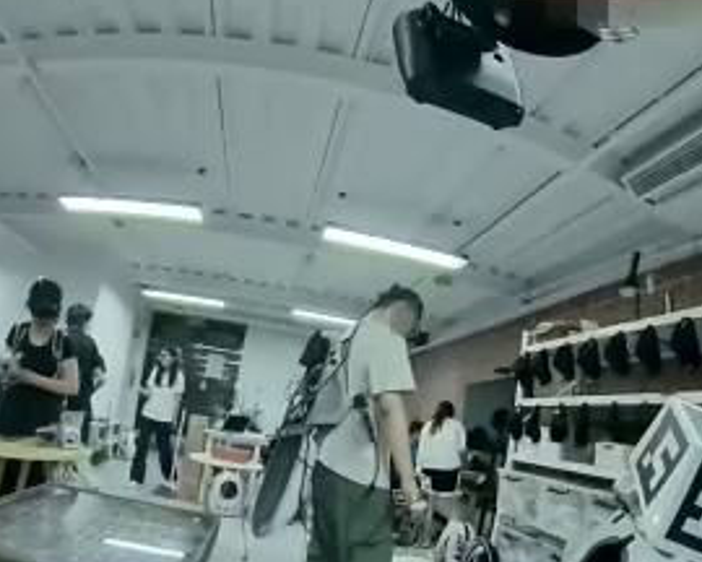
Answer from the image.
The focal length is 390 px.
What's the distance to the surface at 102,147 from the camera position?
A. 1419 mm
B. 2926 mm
B
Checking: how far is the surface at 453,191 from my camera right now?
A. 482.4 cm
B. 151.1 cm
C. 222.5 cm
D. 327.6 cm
D
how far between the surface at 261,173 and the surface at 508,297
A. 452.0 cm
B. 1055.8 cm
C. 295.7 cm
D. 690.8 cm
C
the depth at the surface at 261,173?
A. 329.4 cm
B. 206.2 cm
A
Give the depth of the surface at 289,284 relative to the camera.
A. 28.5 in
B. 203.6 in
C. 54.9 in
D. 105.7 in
B
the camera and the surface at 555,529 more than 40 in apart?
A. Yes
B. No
A
